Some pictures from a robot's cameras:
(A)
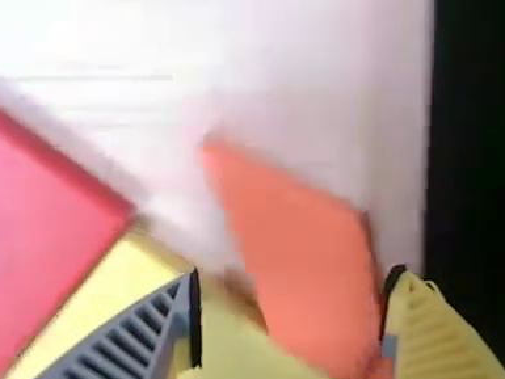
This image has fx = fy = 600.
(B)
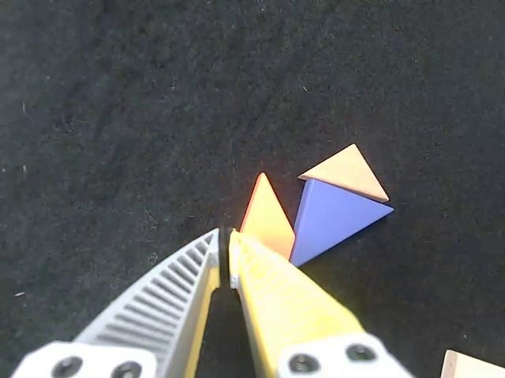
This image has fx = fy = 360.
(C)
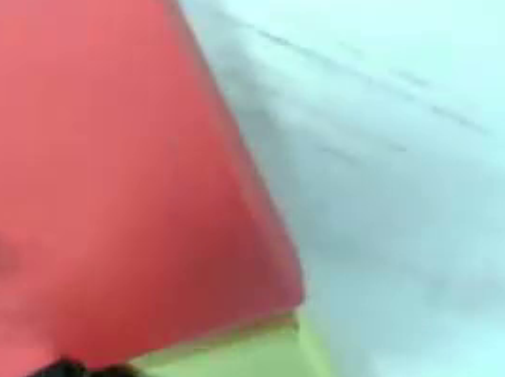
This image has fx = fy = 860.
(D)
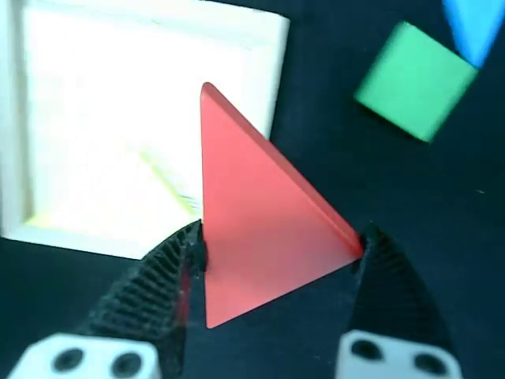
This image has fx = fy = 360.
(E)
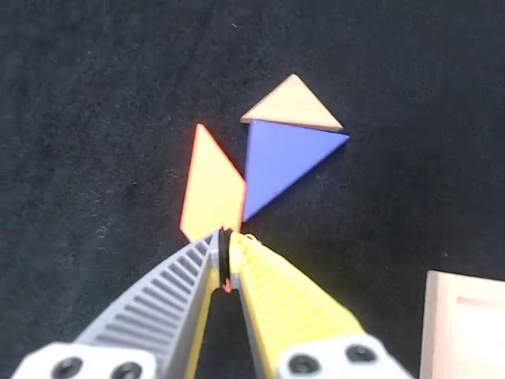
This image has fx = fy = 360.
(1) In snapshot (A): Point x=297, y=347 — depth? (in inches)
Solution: Approximately 5.6 in
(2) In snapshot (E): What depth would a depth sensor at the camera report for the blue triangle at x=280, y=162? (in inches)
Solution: Approximately 6.5 in
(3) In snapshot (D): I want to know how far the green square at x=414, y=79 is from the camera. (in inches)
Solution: Approximately 6.0 in
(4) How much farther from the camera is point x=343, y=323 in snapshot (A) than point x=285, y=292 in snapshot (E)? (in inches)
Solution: 1.5 in
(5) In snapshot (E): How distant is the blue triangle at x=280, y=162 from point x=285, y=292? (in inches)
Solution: Approximately 3.0 in
